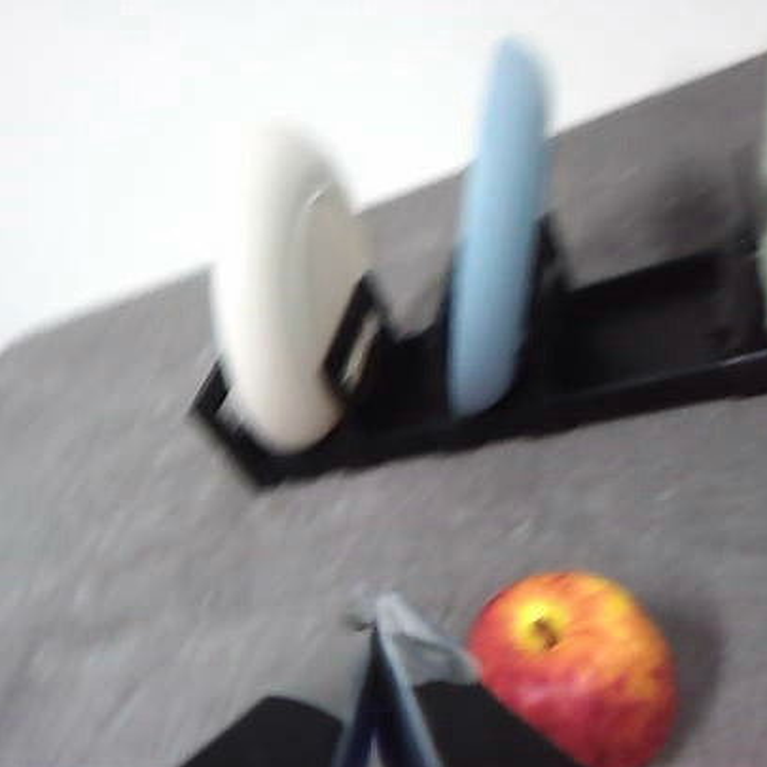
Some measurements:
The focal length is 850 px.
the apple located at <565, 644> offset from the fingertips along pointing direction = 139 millimetres.
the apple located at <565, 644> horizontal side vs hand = Right.
